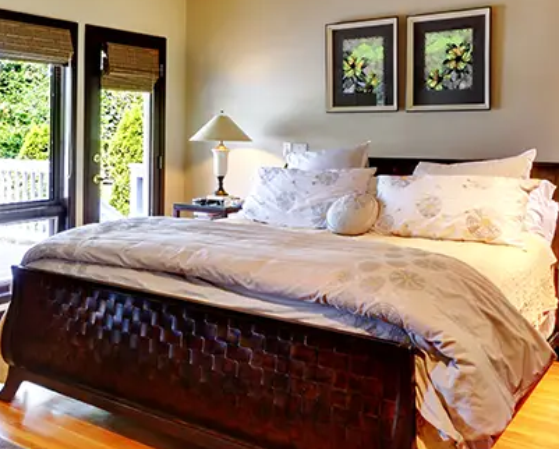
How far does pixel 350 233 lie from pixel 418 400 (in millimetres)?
1542

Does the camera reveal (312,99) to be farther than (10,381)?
Yes

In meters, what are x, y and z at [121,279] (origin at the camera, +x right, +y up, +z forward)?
(-0.65, -0.22, 2.76)

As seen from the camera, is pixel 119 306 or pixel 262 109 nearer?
pixel 119 306

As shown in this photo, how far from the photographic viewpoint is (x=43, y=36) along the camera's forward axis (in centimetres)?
424

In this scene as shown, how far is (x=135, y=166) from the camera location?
523 centimetres

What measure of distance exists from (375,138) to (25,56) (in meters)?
2.41

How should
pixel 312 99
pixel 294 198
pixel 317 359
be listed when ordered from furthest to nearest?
1. pixel 312 99
2. pixel 294 198
3. pixel 317 359

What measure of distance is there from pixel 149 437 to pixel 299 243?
1.00m

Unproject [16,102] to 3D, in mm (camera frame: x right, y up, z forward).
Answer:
(-1745, 804, 4262)

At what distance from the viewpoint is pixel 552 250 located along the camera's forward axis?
12.6ft

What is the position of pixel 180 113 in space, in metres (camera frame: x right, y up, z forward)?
(-0.84, 0.93, 5.52)

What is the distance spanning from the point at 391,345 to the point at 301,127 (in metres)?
3.04

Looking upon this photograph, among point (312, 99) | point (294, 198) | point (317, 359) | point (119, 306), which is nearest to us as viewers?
point (317, 359)

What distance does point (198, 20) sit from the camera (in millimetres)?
5381

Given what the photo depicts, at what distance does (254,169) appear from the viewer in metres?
5.20

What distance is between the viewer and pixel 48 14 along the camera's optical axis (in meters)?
4.28

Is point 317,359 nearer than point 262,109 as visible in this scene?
Yes

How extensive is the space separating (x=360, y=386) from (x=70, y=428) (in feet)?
4.53

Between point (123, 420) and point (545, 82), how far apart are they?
9.83 ft

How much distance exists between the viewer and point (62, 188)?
4.62 m

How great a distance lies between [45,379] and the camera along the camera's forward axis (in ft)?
9.87

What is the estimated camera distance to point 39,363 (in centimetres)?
304
